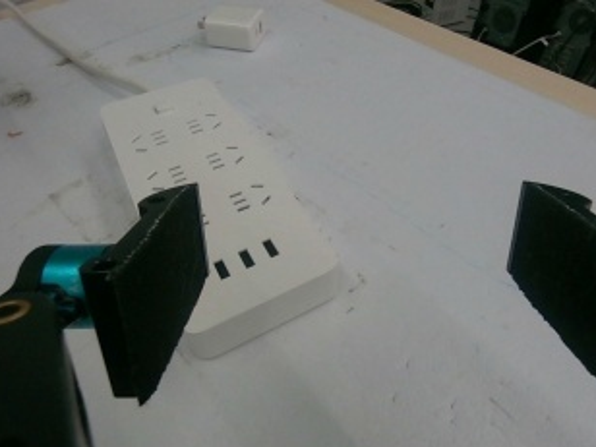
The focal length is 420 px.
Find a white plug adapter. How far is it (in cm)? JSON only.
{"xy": [233, 24], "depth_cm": 40.4}
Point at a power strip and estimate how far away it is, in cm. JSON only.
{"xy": [184, 140], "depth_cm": 28.6}
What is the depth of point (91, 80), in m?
0.388
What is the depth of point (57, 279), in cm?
7.9
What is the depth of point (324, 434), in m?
0.194
